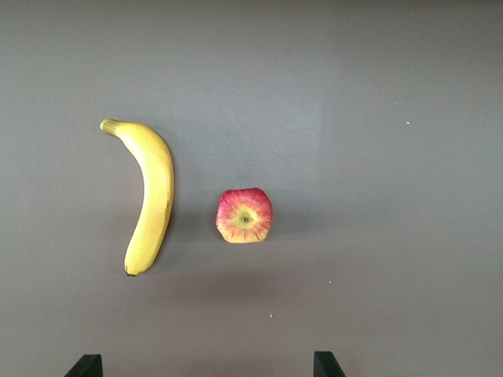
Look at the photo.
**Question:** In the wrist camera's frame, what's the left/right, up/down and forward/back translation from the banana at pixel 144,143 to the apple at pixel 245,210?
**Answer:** 0.115 metres to the right, then 0.077 metres down, then 0.016 metres back

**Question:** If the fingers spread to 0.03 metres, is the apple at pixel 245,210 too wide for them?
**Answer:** Yes

